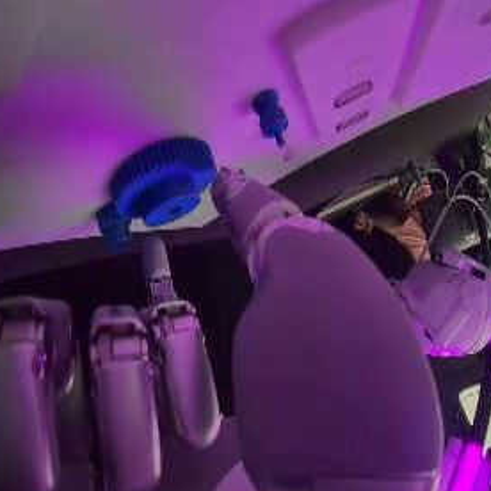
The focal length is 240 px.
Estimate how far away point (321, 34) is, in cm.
6.2
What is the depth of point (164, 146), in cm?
10.3
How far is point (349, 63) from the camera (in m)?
0.078
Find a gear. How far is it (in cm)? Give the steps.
Pixel: (164, 178)
Opposite edges: (114, 206), (213, 157)
Span in the image = √((213 − 114)² + (206 − 157)²) = 110 px
Real span ≈ 5.6 cm
Depth = focal length × real span / span in the image = 240 × 5.6 / 110 = 12.2 cm
